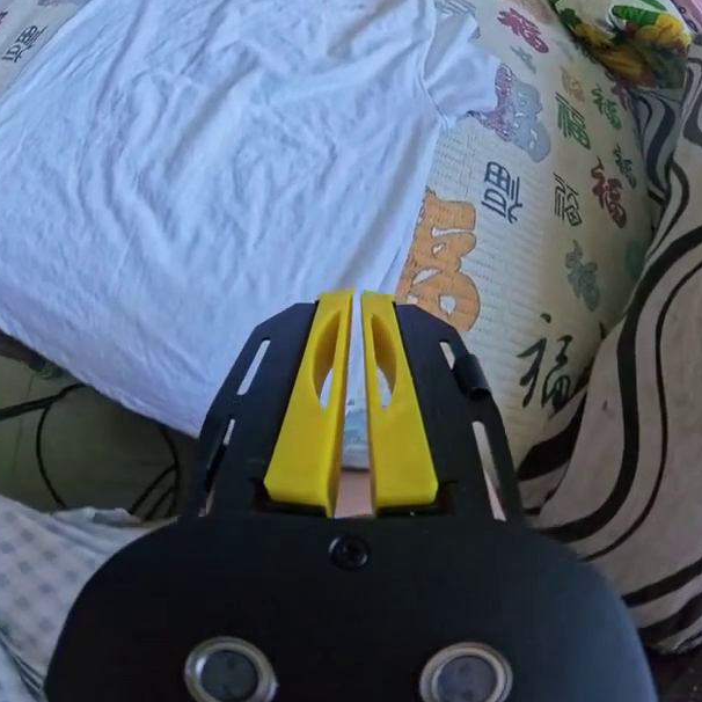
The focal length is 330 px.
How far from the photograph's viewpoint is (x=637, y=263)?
0.505 meters

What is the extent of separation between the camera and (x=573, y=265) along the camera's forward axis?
17.06 inches

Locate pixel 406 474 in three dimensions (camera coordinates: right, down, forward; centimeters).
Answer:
(1.1, 2.6, 6.6)

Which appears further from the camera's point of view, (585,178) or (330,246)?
(585,178)

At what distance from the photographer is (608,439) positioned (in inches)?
11.26

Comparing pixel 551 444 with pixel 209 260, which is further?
pixel 551 444

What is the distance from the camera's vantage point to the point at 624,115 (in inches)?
21.54

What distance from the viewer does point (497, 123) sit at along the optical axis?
1.284ft

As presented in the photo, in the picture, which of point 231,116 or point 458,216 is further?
point 458,216

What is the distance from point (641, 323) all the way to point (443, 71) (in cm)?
45.6

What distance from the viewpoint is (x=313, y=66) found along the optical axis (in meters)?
0.313

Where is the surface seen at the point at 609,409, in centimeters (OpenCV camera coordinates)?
(29.1, 7.7, 29.9)

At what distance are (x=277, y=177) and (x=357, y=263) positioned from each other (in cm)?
12.8

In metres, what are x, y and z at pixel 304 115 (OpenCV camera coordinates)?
(-0.057, -0.272, 0.315)

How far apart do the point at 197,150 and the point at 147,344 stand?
213 mm

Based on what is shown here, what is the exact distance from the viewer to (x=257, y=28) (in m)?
0.290

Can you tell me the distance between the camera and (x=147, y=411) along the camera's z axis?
0.310 m

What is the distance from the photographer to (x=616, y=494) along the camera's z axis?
0.832ft

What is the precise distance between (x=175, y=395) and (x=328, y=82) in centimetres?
40.8

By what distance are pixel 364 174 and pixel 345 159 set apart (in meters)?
0.028

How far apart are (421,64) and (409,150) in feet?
0.568
